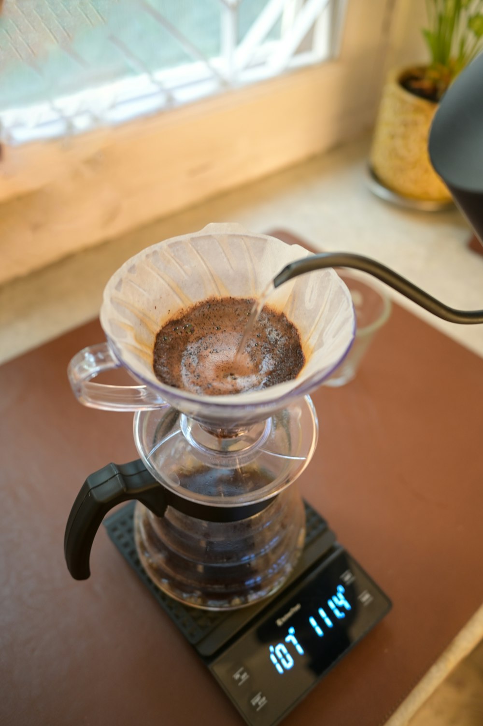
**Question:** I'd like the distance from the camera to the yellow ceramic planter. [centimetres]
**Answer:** 66.8

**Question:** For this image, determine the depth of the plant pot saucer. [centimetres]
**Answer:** 71.3

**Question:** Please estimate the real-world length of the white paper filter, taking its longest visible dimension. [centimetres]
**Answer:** 11.4

